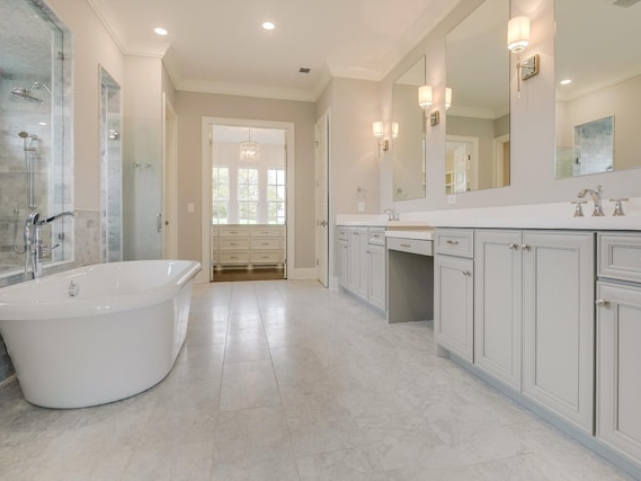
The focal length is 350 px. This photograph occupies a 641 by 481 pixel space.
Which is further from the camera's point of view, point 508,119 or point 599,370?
point 508,119

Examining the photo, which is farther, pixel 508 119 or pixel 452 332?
pixel 508 119

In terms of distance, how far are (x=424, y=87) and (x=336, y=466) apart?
3.18m

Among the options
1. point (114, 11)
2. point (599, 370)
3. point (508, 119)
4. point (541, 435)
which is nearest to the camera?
point (599, 370)

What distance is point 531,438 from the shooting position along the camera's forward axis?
4.39 feet

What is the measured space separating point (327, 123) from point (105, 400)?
3871 millimetres

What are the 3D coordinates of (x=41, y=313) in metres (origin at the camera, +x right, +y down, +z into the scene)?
(-1.10, 0.29, 1.40)

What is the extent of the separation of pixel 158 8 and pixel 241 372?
3.32m

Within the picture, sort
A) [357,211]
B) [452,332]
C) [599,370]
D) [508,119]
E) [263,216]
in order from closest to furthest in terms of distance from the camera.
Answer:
1. [599,370]
2. [452,332]
3. [508,119]
4. [357,211]
5. [263,216]

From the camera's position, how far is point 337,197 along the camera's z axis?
438 centimetres

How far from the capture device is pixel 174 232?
4825 millimetres

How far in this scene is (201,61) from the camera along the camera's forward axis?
4.31 metres

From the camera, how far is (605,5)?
68.2 inches

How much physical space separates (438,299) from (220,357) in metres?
1.41

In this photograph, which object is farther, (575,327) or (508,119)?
(508,119)

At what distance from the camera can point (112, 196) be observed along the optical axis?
11.3 ft

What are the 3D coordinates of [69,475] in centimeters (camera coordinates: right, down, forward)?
(-83, 78, 117)

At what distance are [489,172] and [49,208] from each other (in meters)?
3.27

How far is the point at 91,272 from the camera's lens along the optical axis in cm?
244

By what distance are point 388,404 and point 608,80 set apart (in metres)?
1.94

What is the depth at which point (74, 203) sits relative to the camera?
2693 millimetres

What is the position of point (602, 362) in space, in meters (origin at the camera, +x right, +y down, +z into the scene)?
(0.93, 0.40, 1.14)

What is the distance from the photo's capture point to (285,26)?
11.6ft
